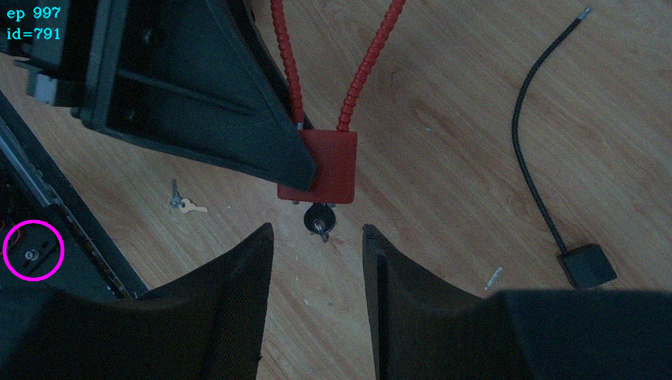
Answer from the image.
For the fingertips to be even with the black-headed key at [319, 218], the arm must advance 0.4 inches.
